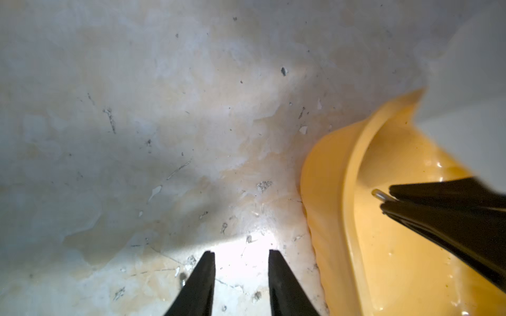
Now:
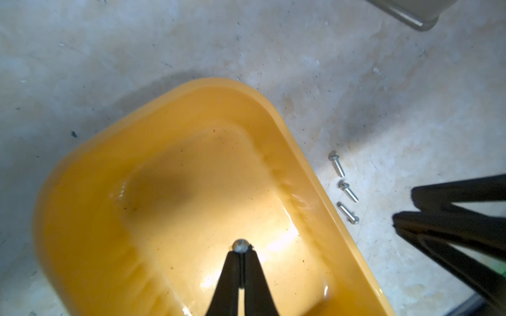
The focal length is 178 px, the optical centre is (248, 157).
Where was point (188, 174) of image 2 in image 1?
[385, 157]
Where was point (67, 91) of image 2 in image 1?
[291, 19]
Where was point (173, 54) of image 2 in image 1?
[400, 23]
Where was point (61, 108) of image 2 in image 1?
[281, 36]
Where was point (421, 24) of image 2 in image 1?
out of view
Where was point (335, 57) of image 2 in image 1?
out of view
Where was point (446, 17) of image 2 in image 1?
out of view
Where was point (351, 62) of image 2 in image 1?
out of view
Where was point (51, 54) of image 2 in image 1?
out of view
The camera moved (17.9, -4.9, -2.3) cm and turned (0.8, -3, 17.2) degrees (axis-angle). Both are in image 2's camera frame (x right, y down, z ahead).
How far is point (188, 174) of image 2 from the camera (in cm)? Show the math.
In image 1: (385, 157)
Lens distortion: small
Corrected for the turn = (385, 157) rotated by (-0.8, 3, -17.2) degrees = (394, 116)
Disparity in x = 394 - 188 = 206 px
Pixels from centre = 394 - 248 = 146 px
Depth = (focal length * move right - pixels from centre * move ahead) / disparity = (178 * 17.9 - 146 * (-2.3)) / 206 = (3186.2 - (-335.8)) / 206 = 3522 / 206 = 17.1 cm
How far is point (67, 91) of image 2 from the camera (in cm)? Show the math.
In image 1: (291, 19)
Lens distortion: small, but non-square pixels can throw off triangulation
Depth by eye ≈ 16.5 cm
